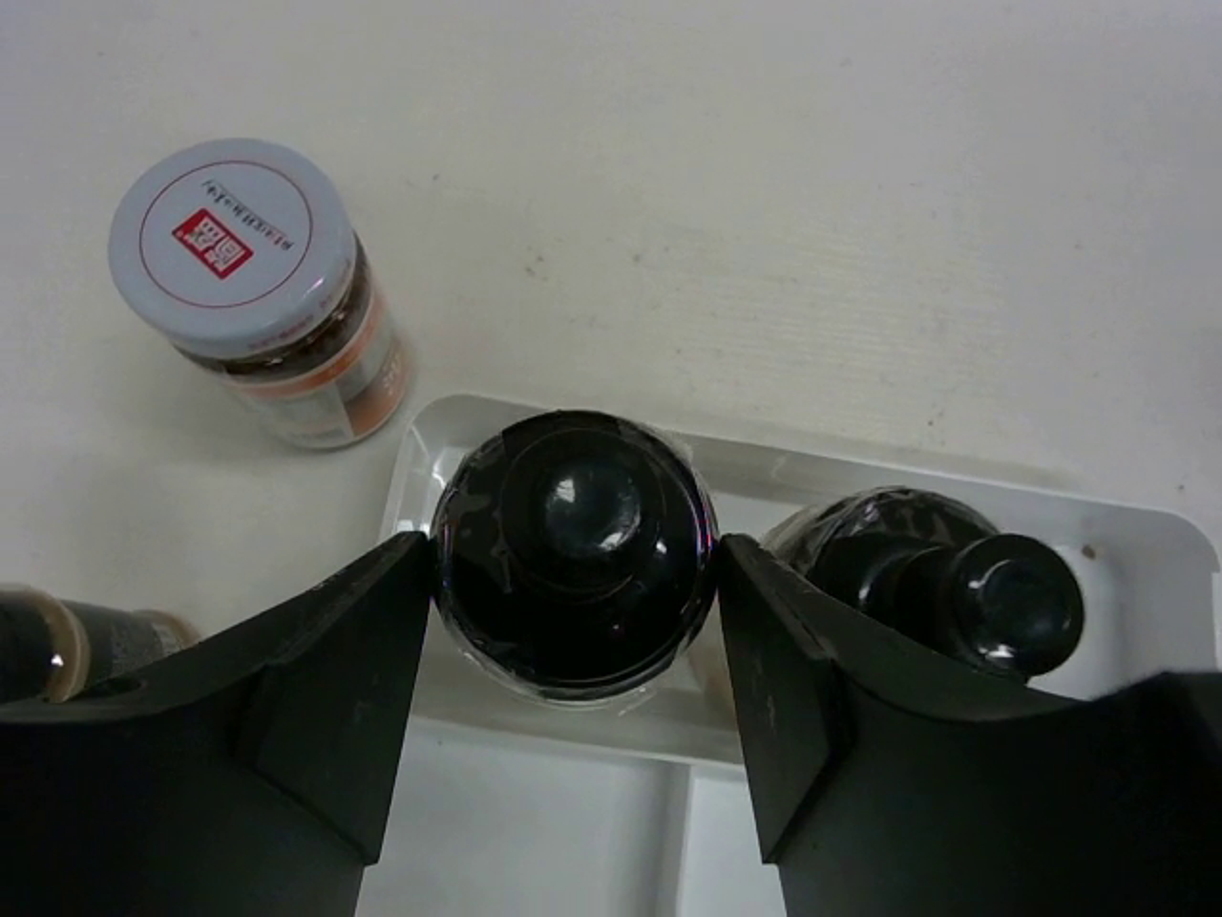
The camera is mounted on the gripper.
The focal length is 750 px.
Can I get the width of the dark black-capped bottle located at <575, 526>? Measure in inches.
2.1 inches
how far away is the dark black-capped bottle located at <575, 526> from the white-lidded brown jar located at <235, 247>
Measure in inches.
5.3 inches
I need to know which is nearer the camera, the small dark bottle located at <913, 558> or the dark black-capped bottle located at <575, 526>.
The dark black-capped bottle
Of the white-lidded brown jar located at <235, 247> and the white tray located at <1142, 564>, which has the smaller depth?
The white-lidded brown jar
